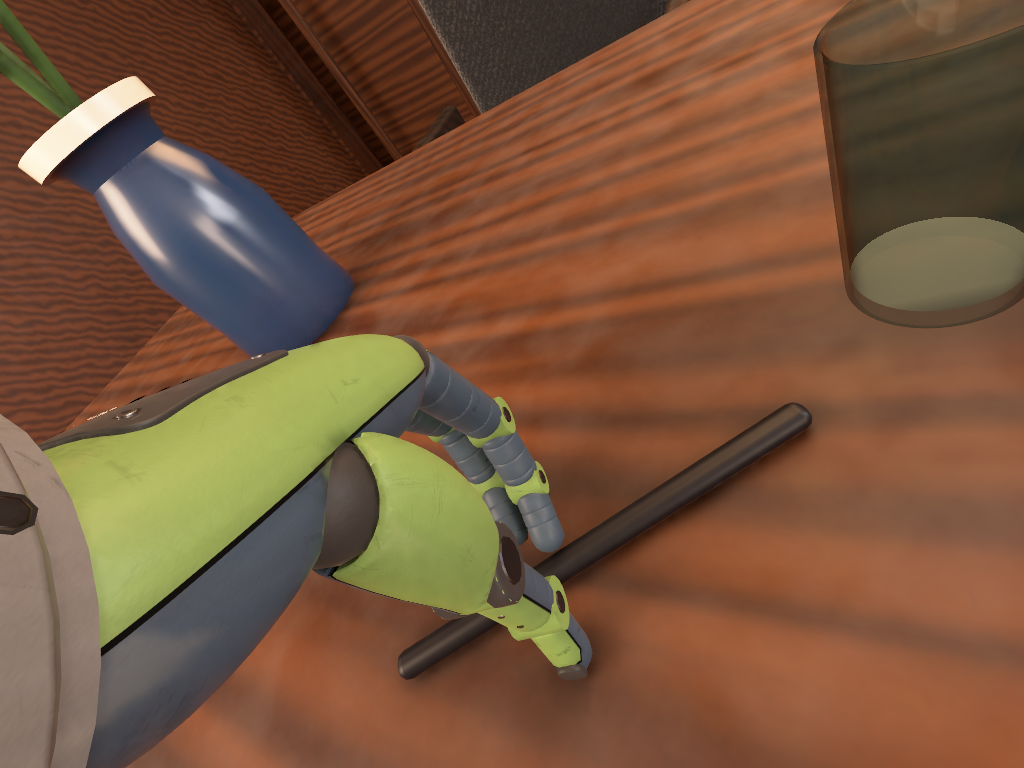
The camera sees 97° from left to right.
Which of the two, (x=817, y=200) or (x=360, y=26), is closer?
(x=817, y=200)

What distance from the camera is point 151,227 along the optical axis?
1.324 ft

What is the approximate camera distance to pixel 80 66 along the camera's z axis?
5.571 feet

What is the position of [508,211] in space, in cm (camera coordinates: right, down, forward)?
(-0.3, -16.9, 44.7)

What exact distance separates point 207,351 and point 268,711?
62.9 cm

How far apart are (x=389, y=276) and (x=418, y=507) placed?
0.460m

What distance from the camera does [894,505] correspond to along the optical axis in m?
0.149

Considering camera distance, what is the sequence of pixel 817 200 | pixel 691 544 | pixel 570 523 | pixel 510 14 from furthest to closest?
pixel 510 14, pixel 817 200, pixel 570 523, pixel 691 544

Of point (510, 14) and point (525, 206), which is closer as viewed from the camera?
point (525, 206)

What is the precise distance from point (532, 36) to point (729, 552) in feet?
5.032

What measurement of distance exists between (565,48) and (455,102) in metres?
1.162

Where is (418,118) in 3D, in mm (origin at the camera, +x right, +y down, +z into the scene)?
(-490, -1391, 2389)

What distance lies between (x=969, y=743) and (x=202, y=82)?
284.4 centimetres

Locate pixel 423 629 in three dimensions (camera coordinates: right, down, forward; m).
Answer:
(-0.041, 0.113, 0.210)

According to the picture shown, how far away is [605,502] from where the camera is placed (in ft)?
0.663

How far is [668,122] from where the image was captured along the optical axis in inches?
15.36

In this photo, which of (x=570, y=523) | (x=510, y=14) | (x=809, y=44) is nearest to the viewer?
(x=570, y=523)

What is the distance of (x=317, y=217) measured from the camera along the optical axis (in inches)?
35.30

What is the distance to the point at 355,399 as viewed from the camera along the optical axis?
0.287ft

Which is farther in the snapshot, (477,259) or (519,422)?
(477,259)

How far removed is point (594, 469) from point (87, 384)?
82.69 inches

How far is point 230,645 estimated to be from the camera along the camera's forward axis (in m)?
0.055

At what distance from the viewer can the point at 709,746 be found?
0.136 meters
